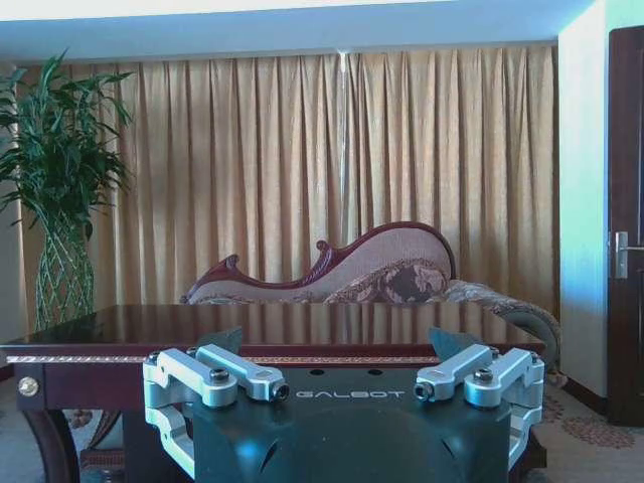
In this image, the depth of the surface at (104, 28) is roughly 2.34 metres.
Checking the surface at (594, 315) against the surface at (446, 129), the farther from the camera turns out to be the surface at (446, 129).
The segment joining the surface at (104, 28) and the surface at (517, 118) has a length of 2.86 metres.
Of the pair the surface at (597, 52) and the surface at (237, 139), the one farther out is the surface at (237, 139).
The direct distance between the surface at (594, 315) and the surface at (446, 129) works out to 1.59 metres.
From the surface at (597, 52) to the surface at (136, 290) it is 3.40 metres.
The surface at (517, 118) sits 2.93 metres from the camera.
